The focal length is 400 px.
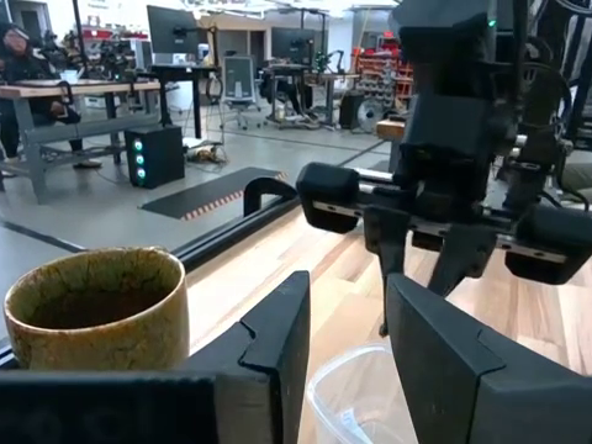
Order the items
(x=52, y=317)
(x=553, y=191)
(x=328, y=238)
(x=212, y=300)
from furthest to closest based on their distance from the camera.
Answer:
(x=553, y=191)
(x=328, y=238)
(x=212, y=300)
(x=52, y=317)

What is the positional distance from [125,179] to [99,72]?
93.3 centimetres

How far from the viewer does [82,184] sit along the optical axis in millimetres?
3642

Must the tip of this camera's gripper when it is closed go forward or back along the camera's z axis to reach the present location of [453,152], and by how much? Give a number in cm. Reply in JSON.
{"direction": "forward", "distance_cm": 11.5}

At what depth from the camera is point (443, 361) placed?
0.07m

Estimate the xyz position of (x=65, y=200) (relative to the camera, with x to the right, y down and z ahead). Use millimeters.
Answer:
(-1835, -173, 3277)

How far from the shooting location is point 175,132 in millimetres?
3664

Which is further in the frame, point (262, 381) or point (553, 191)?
point (553, 191)

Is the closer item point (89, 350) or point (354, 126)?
point (89, 350)

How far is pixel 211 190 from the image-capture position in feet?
11.58

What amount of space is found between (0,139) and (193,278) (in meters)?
3.91

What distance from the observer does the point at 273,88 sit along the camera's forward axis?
17.522 ft

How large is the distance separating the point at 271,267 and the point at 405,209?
0.27 metres

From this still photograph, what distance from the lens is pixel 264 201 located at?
73.6 centimetres

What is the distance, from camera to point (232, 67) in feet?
15.03

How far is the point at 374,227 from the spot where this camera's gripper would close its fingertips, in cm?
16.5

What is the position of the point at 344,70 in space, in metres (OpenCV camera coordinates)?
(0.630, -1.940, 5.104)

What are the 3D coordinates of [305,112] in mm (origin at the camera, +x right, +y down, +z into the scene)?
(132, -1489, 5459)

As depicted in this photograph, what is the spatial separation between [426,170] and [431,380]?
0.649 feet

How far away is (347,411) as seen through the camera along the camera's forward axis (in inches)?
11.64

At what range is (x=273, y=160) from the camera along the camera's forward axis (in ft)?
13.21

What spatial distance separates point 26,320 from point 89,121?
12.386 ft

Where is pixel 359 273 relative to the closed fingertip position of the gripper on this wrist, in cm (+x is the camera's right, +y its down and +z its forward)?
(6.3, 4.3, 38.0)

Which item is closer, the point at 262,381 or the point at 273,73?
the point at 262,381

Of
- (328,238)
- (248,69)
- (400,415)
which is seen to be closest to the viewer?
(400,415)

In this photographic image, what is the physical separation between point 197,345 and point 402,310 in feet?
1.02

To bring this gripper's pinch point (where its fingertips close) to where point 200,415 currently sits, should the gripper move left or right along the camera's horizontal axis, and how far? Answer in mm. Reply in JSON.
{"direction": "left", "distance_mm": 25}
